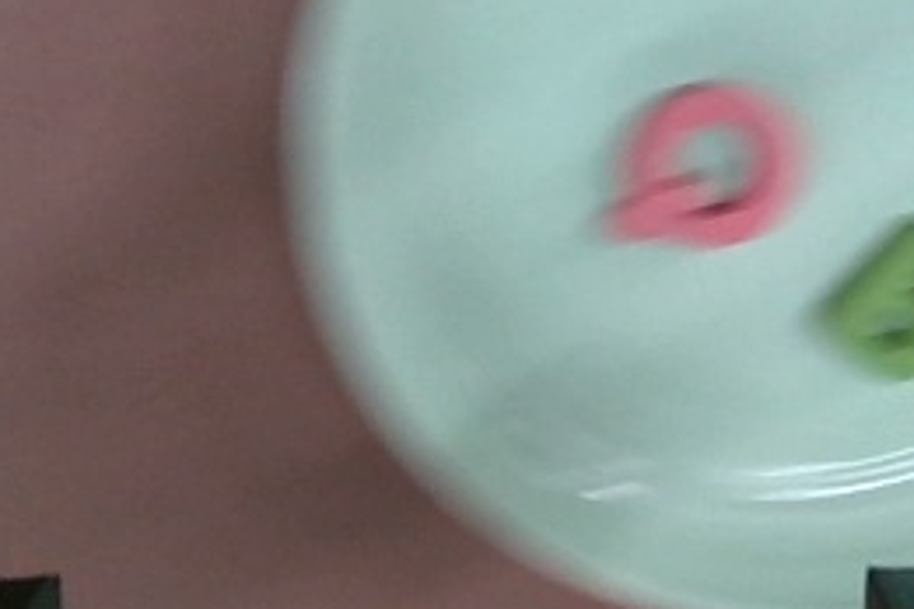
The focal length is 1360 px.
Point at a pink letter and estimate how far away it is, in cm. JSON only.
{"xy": [702, 169], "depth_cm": 26.1}
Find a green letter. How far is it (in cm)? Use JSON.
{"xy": [898, 295], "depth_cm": 27.0}
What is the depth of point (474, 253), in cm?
26.2
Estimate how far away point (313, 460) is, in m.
0.278
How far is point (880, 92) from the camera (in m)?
0.263
